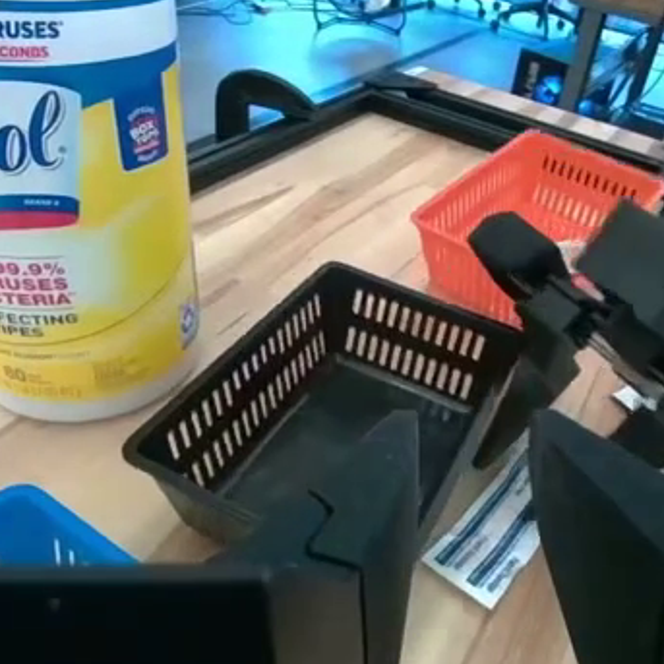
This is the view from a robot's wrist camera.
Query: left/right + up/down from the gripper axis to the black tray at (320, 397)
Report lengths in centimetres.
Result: 6.5 to the left, 9.2 down
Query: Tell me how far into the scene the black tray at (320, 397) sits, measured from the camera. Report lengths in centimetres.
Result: 33.7
